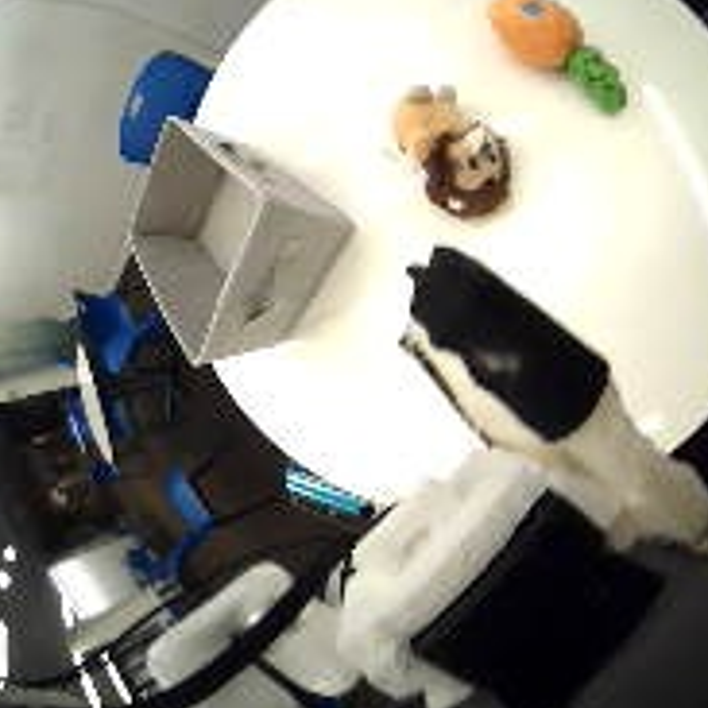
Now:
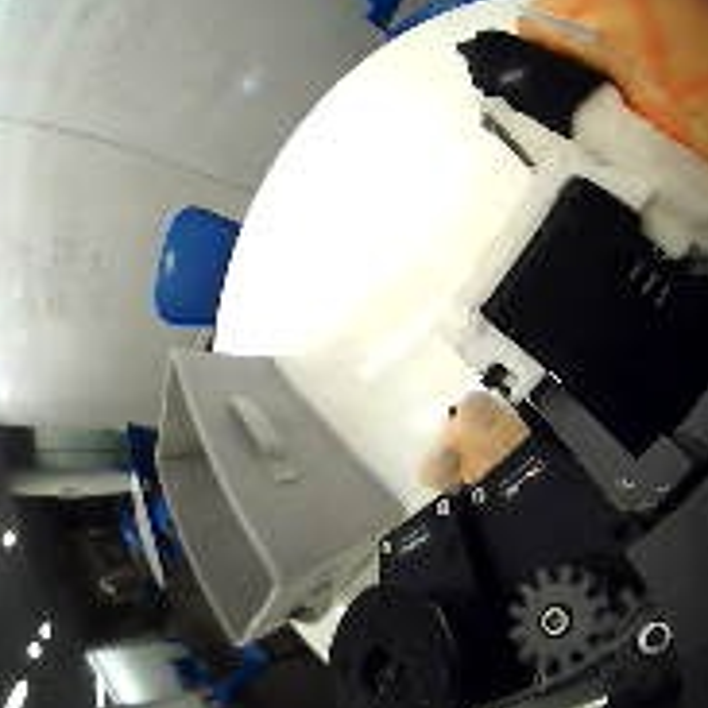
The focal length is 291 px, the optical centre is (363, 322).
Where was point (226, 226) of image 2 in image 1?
[197, 73]
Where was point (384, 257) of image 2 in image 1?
[357, 56]
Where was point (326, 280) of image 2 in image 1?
[306, 76]
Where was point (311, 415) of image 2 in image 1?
[281, 170]
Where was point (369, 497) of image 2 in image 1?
[326, 207]
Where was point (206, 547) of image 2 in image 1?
[173, 292]
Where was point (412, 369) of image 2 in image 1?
[367, 121]
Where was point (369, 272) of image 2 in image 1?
[343, 66]
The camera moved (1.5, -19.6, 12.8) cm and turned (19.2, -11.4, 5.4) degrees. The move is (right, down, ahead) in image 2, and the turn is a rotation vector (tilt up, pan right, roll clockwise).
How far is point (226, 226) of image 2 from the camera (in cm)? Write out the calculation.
Same point in image 1: (197, 73)
Lens distortion: too large to triangulate
Estimated depth ≈ 95.2 cm
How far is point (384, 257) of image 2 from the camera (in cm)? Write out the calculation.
Same point in image 1: (357, 56)
Lens distortion: too large to triangulate
Estimated depth ≈ 32.6 cm
